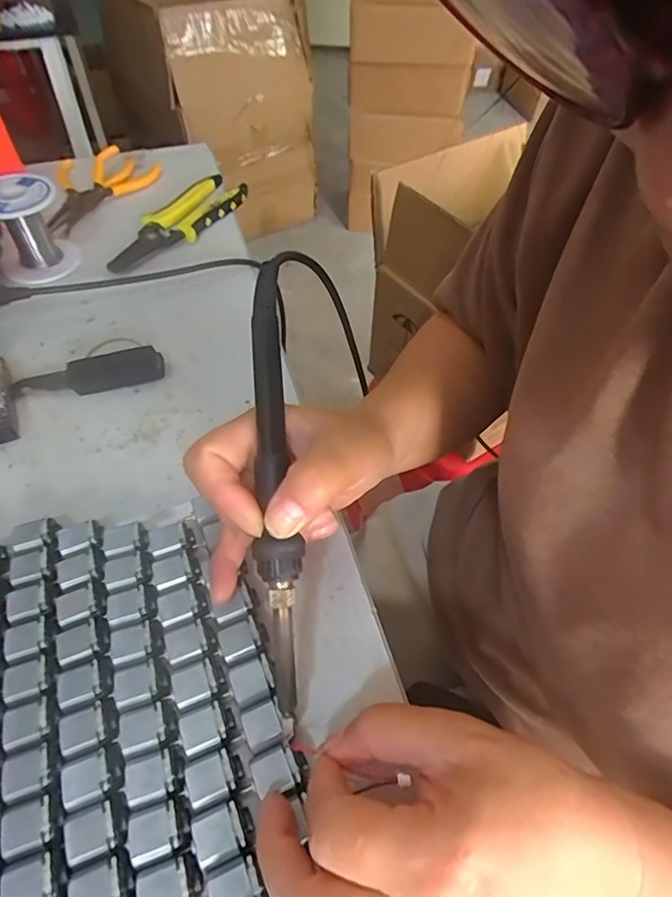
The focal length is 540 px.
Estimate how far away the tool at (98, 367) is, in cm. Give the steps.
Opposite edges: (14, 392), (164, 360)
Actual size parallel to the image plane ≈ 10.7 cm
Size in the image = √((164 − 14)² + (392 − 360)²) = 153 px
Distance from the camera = focal length × actual size / size in the image = 540 × 10.7 / 153 = 37.8 cm
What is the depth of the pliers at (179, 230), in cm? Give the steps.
Opposite edges: (111, 272), (243, 182)
Actual size parallel to the image plane ≈ 14.8 cm
Size in the image = √((243 − 111)² + (272 − 182)²) = 160 px
Distance from the camera = focal length × actual size / size in the image = 540 × 14.8 / 160 = 50.0 cm
